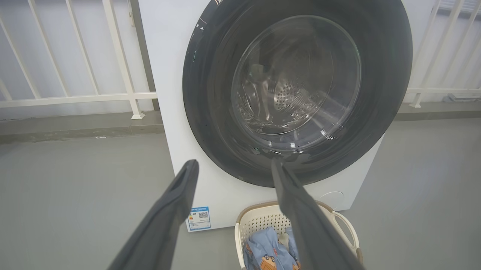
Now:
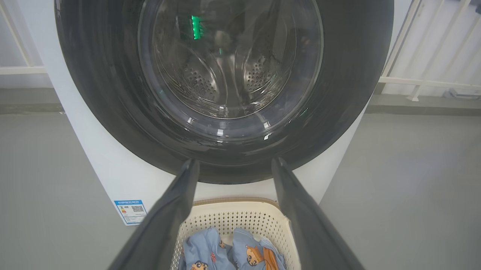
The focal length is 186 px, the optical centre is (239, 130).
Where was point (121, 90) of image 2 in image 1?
[216, 116]
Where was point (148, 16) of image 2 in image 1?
[239, 62]
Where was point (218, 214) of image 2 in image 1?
[271, 216]
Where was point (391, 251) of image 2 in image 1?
[420, 239]
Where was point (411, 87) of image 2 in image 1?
[413, 95]
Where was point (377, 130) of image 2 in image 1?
[387, 136]
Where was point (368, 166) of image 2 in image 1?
[386, 169]
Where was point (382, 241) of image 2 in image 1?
[411, 231]
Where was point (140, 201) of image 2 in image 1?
[207, 208]
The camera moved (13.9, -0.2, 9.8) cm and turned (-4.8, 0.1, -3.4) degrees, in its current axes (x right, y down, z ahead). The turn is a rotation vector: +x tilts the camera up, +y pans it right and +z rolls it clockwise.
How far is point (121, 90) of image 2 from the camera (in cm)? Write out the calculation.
Match in image 1: (216, 116)
Lens distortion: small
Without the rotation = (216, 116) rotated by (4.8, -0.1, 3.4) degrees = (217, 99)
Disparity in x = 217 - 121 = 96 px
Pixels from centre = 217 - 239 = -22 px
Depth = (focal length * move right - pixels from centre * move ahead) / disparity = (186 * 13.9 - (-22) * 9.8) / 96 = (2585.4 - (-215.6)) / 96 = 2801 / 96 = 29.2 cm
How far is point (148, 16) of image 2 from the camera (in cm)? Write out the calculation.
Match in image 1: (239, 62)
Lens distortion: small
Without the rotation = (239, 62) rotated by (4.8, -0.1, 3.4) degrees = (243, 44)
Disparity in x = 243 - 148 = 95 px
Pixels from centre = 243 - 239 = 4 px
Depth = (focal length * move right - pixels from centre * move ahead) / disparity = (186 * 13.9 - 4 * 9.8) / 95 = (2585.4 - 39.2) / 95 = 2546.2 / 95 = 26.8 cm
